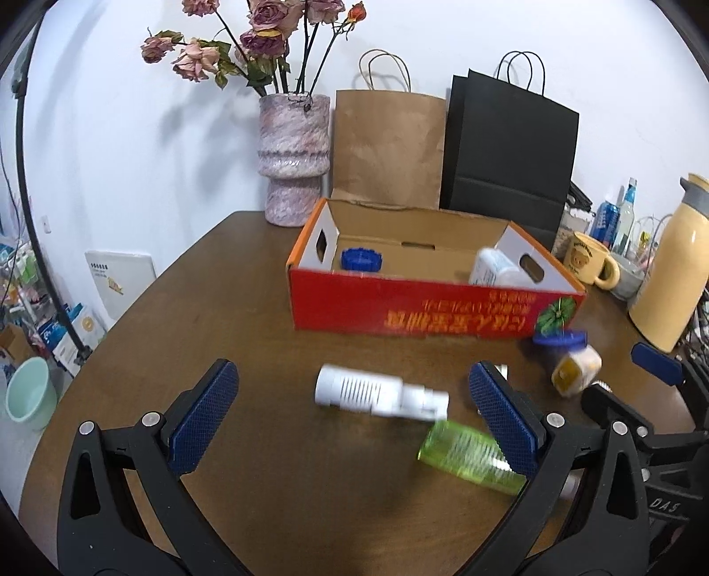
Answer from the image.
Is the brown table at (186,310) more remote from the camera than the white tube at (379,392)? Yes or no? yes
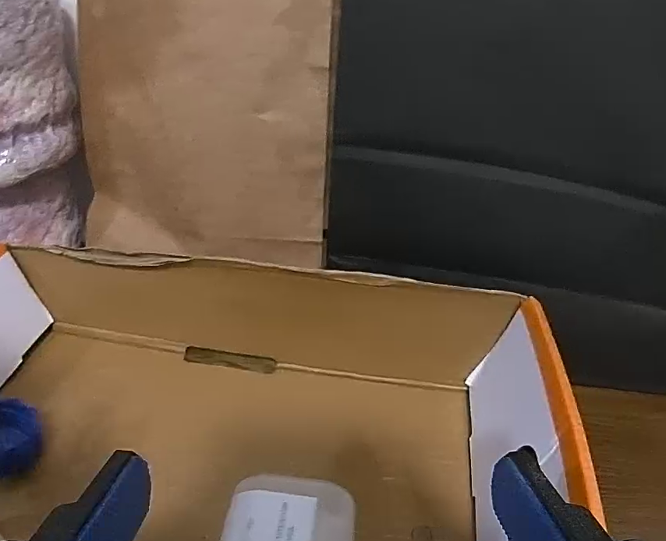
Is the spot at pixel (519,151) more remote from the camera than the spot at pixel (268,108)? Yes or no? no
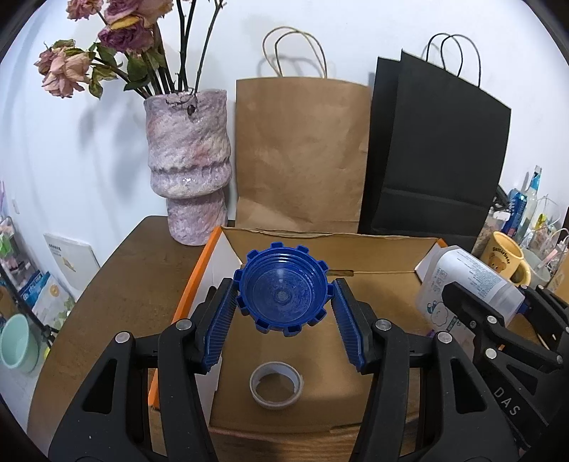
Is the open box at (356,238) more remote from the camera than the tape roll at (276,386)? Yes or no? yes
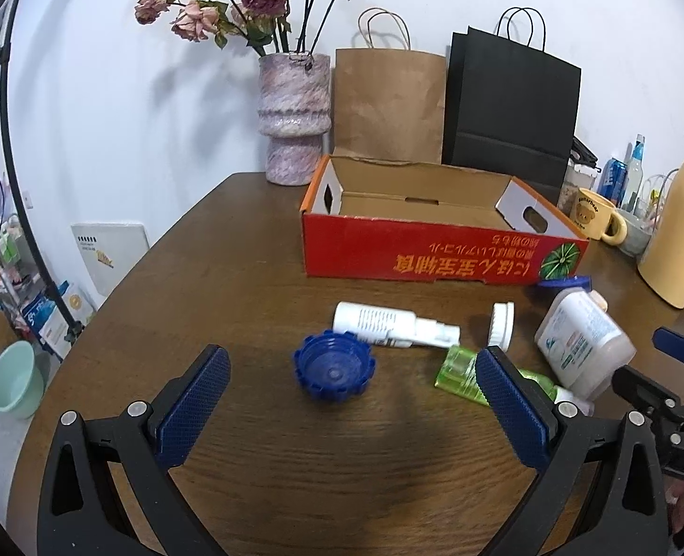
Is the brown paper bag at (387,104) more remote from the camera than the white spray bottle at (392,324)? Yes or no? yes
